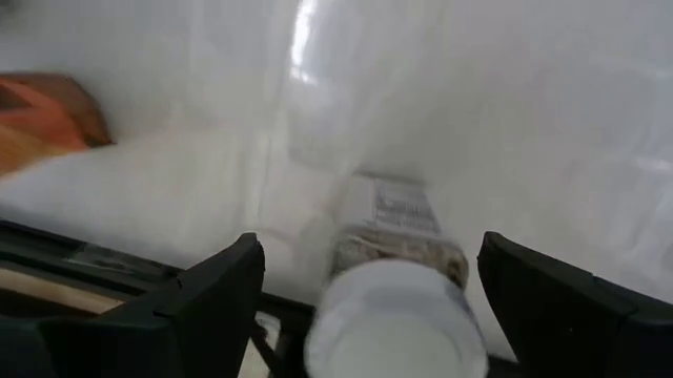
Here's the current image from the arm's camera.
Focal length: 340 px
<question>What's the depth to the white-lidded jar at 394,299?
Options: 4cm | 7cm | 3cm</question>
<answer>7cm</answer>
<question>Which of point 221,15 or point 135,242 is the shorter distance from the camera?
Options: point 221,15 | point 135,242</question>
<answer>point 221,15</answer>
<question>Estimate the distance between the camera and point 346,59.
Options: 16cm | 8cm | 58cm | 31cm</question>
<answer>16cm</answer>
